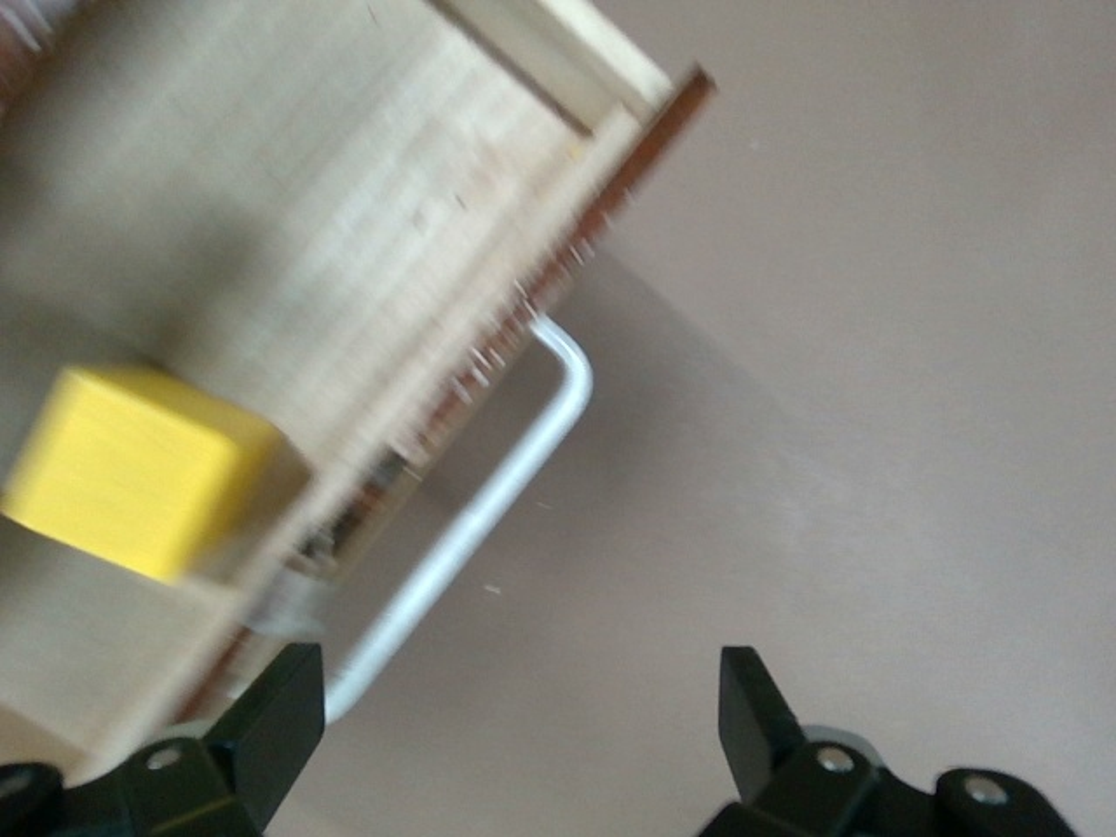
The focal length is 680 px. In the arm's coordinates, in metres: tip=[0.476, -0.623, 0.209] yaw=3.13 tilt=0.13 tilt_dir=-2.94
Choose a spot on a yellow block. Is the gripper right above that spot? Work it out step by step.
Yellow block: pixel (136, 469)
Going straight down, the gripper lands at: (495, 514)
Gap right in the picture: about -0.109 m
Gap up in the picture: about 0.050 m
Picture right, in the arm's axes = (cos(yaw), sin(yaw)) = (cos(3.13), sin(3.13)) = (-1.000, 0.012)
Picture up, in the arm's axes = (-sin(yaw), cos(yaw)) = (-0.012, -1.000)
Move = gap right * picture right + gap up * picture up = -0.109 * (-1.000, 0.012) + 0.050 * (-0.012, -1.000) = (0.108, -0.051) m
New position = tip + move = (0.476, -0.623) + (0.108, -0.051) = (0.584, -0.674) m
Distance to move = sqrt(0.108^2 + (-0.051)^2) = 0.119 m
Lined up (within 0.02 m)? 0.119 >= 0.02, so no
